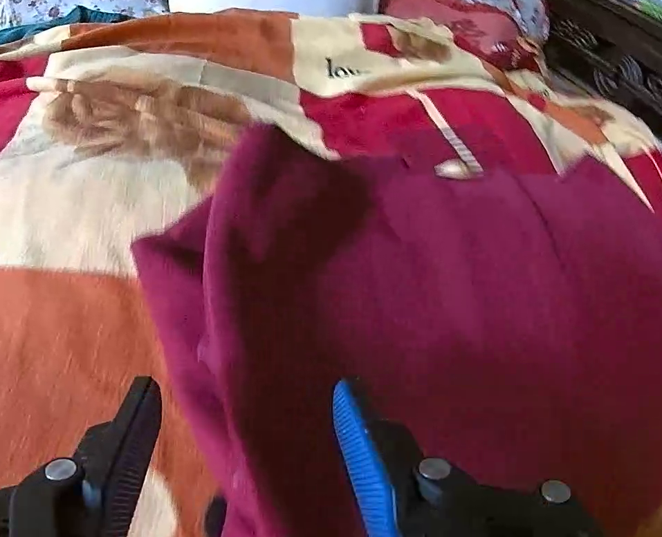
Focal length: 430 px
<question>Give me the direct distance from the surface at (120, 296) to the surface at (454, 97). I need it in centimetres. Just the number.</question>
<answer>38.0</answer>
<question>If you measured straight from the surface at (5, 330) to the surface at (81, 356) with a ruler, what would you get? I need it in centimetres. Just the number.</question>
<answer>4.6</answer>
<question>Which is the more distant of the surface at (396, 505) and the surface at (120, 296)?</question>
<answer>surface at (120, 296)</answer>
<question>How far is the surface at (16, 361) from where the picture was taken? I need it in centimetres. Just the number.</question>
<answer>16.0</answer>
<question>How far away does the surface at (81, 356) sit from the point where this was shot? I need it in centimetres. Just the number.</question>
<answer>17.3</answer>
<question>The surface at (454, 97) or the surface at (5, 330): which one is nearer the camera?</question>
<answer>surface at (5, 330)</answer>
<question>depth from camera for the surface at (337, 38)
I need it in centimetres. Just the number.</question>
<answer>43.3</answer>
